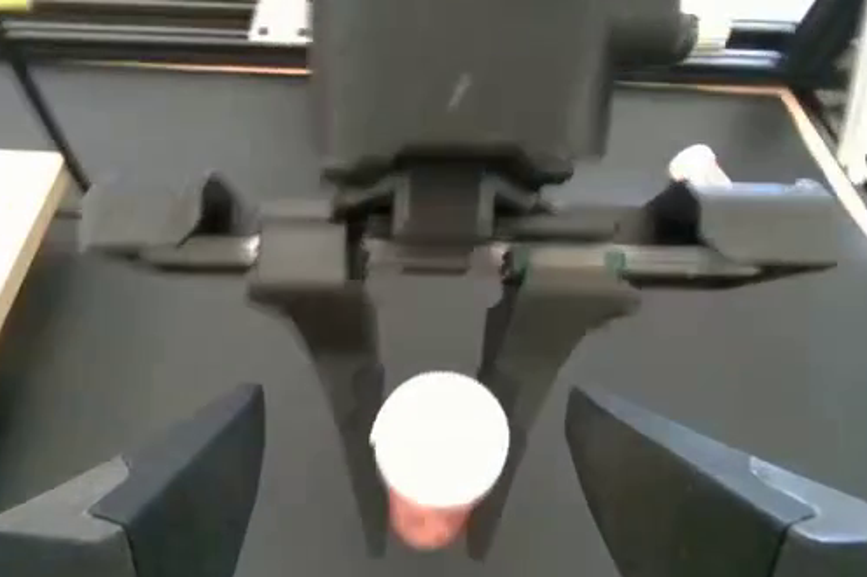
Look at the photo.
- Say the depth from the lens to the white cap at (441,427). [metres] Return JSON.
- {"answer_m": 0.114}
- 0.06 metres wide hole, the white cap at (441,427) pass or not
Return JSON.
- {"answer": true}
